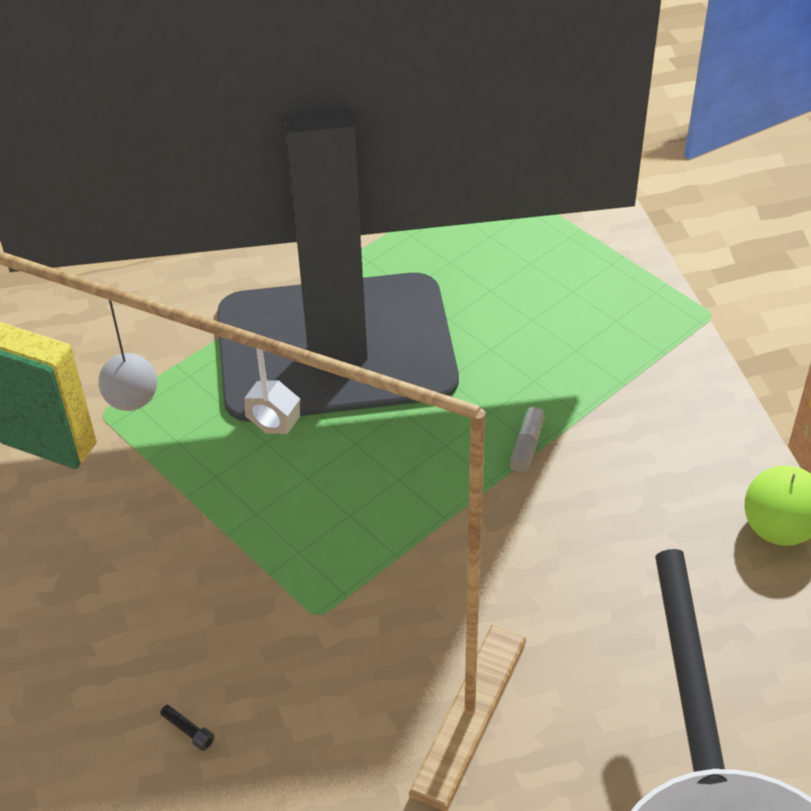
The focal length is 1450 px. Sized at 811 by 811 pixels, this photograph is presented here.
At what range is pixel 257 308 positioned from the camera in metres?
1.412

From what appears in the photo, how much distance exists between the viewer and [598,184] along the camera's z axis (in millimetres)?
1278

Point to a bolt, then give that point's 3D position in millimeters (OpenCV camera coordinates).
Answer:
[189,728], at (-165, 246, 1102)

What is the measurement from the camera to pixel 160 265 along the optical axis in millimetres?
1472

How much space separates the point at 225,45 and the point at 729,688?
0.637 metres

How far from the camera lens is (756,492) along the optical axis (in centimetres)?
119.7

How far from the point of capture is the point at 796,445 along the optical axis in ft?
6.632

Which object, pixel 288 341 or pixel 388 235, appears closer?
pixel 288 341

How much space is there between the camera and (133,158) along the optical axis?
1.188 m

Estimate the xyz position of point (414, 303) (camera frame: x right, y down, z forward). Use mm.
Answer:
(9, -99, 1412)

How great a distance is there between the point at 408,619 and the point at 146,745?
0.755ft

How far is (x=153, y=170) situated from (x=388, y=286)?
30.9 cm

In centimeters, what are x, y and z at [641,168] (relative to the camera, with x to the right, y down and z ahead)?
(44.2, -44.5, 271.2)

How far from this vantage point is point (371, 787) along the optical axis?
107.9 centimetres

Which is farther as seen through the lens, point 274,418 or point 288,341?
point 288,341

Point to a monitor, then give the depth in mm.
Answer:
(314, 151), 1175 mm

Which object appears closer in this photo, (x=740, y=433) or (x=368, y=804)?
(x=368, y=804)

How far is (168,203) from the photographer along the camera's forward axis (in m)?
1.228

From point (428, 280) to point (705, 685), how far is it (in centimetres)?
56.2
